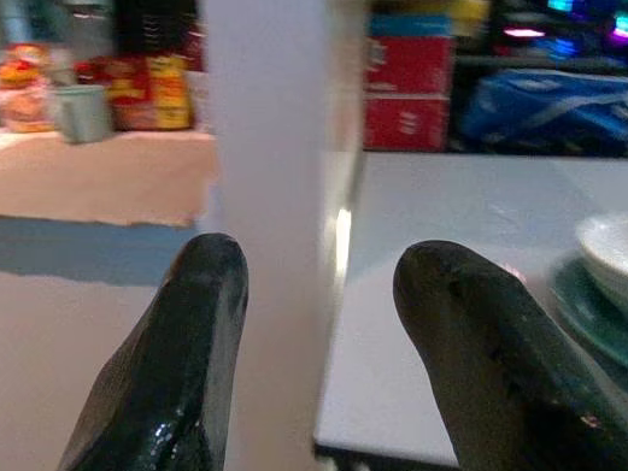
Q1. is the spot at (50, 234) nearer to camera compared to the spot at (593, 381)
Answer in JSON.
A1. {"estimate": false}

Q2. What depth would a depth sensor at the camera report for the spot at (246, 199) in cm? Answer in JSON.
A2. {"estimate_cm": 40.0}

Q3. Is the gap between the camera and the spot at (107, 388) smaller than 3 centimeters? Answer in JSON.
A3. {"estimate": false}

